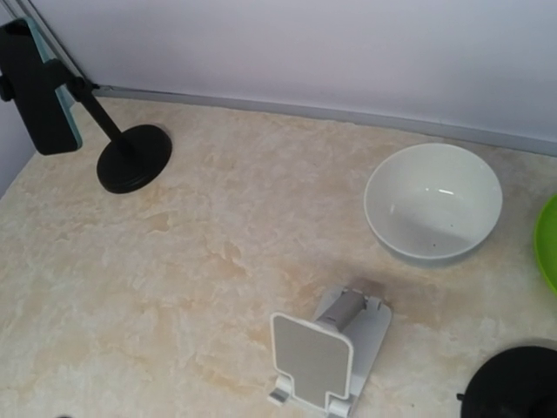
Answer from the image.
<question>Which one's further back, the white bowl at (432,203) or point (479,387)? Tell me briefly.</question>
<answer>That's the white bowl at (432,203).</answer>
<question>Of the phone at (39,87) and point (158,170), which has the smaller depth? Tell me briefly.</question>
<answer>The phone at (39,87) is the nearer one.</answer>
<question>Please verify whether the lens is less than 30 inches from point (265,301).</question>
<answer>Yes</answer>
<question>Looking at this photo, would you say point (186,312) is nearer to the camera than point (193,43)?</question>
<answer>Yes</answer>
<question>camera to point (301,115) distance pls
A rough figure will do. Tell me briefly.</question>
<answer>About 22 inches.</answer>
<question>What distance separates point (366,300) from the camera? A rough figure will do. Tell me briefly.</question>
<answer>Estimated at 15 inches.</answer>
